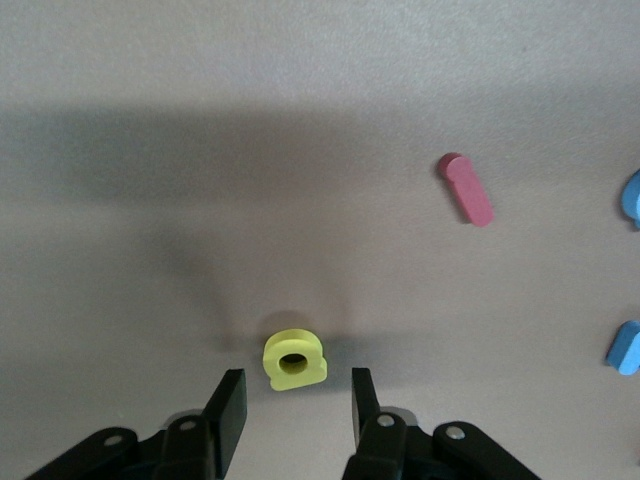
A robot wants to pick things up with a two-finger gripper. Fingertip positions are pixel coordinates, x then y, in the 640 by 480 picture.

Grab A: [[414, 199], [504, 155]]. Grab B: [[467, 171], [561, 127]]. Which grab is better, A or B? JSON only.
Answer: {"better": "A", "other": "finger_hits_object"}

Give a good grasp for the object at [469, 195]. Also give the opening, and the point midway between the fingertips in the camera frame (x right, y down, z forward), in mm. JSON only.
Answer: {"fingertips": [[424, 210], [503, 164]], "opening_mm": 32, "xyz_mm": [51, -20, 140]}

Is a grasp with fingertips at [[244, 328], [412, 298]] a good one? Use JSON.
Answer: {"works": false, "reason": "slips"}

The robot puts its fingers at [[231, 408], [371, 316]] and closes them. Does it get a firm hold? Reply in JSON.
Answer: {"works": true}

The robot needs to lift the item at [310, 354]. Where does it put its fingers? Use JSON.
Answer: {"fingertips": [[240, 370], [348, 343]]}

